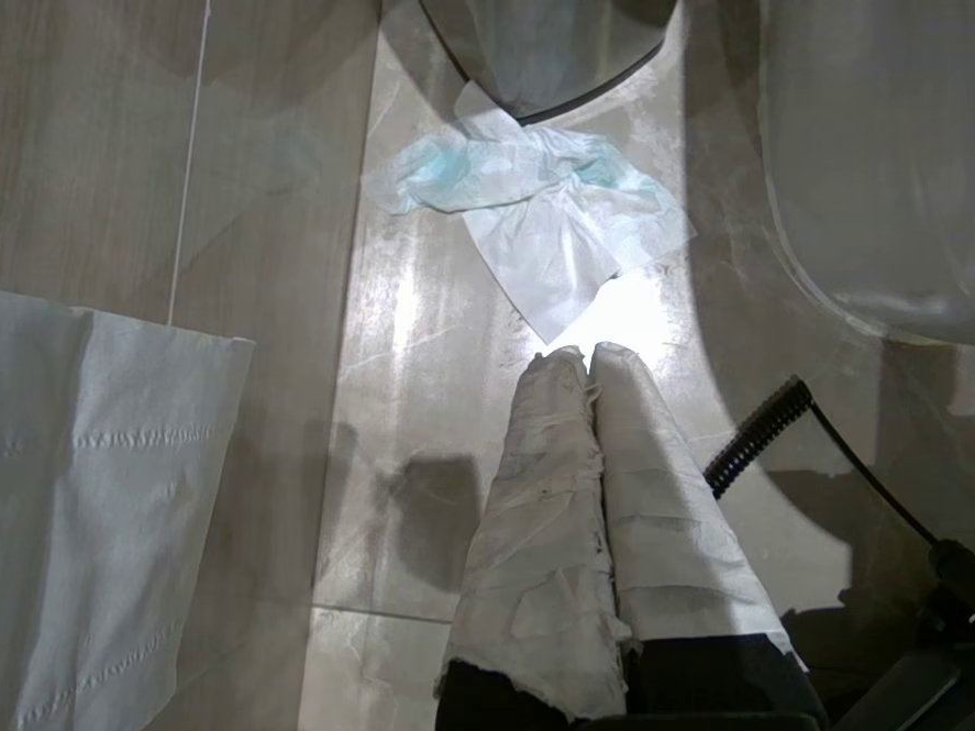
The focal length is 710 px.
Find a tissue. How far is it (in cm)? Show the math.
Pixel: (573, 218)
Endpoints: (484, 261), (588, 134)
Size in the image = sqrt((588 - 484)^2 + (261 - 134)^2) = 164 px
Actual size ≈ 13.9 cm
Depth = focal length * actual size / size in the image = 710 * 13.9 / 164 = 60.2 cm
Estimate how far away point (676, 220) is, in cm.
61.2
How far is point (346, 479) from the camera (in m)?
0.606
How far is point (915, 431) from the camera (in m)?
0.613
